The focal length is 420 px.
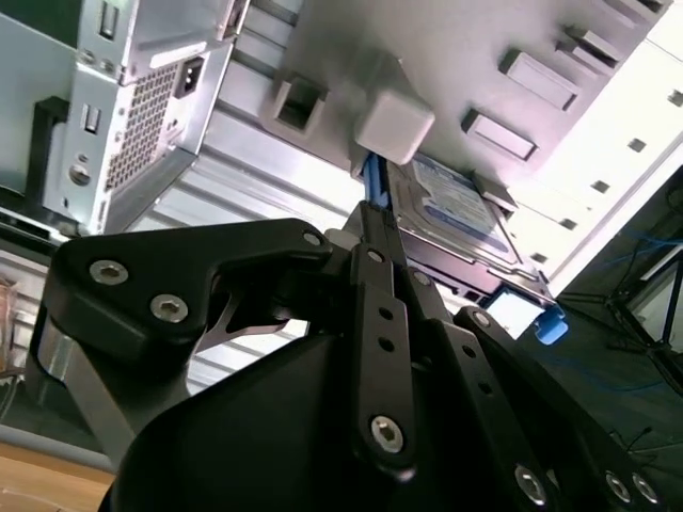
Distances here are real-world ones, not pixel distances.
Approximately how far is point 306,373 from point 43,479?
39.89 inches

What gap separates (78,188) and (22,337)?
0.40m

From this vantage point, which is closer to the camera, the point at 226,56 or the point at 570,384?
the point at 226,56

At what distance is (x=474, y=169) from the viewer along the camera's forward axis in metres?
0.34

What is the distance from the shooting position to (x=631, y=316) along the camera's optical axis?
1209 mm

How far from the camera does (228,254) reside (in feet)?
0.31

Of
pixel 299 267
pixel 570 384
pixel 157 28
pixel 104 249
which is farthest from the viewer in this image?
pixel 570 384

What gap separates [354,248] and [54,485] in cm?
100.7

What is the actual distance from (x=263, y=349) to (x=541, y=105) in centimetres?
35.3

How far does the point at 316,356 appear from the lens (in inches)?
3.31

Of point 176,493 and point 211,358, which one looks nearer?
point 176,493

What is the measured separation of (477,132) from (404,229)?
153mm

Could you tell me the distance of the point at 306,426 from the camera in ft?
0.22

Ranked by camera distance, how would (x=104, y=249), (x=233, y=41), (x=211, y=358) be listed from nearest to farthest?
(x=104, y=249)
(x=233, y=41)
(x=211, y=358)

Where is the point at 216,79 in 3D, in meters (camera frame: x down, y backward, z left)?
(-0.128, -0.307, 0.091)

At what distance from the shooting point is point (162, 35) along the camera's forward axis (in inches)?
6.79

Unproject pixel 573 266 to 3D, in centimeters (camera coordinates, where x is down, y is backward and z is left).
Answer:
(1.2, -39.2, -21.8)

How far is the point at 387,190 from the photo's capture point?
24.1 cm

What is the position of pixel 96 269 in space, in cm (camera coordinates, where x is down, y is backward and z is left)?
(0.3, -7.5, 4.4)

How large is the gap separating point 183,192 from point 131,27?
0.765 ft

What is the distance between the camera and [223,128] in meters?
0.34

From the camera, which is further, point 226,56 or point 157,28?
point 226,56

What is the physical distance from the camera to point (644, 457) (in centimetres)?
180.0
